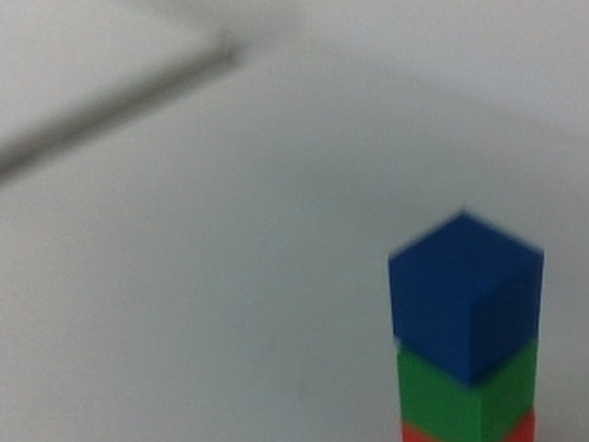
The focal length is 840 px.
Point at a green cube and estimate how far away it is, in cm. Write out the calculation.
Pixel: (466, 416)
Edge pixels: (402, 409), (532, 402)
Size in the image = sqrt((532 - 402)^2 + (409 - 402)^2) = 130 px
Real size: about 6.5 cm
Distance = focal length * real size / size in the image = 840 * 6.5 / 130 = 42.0 cm
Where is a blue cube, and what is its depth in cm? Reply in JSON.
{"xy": [466, 273], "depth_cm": 36.0}
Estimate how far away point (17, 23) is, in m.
0.932
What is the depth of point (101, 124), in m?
0.825
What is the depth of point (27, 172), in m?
0.724
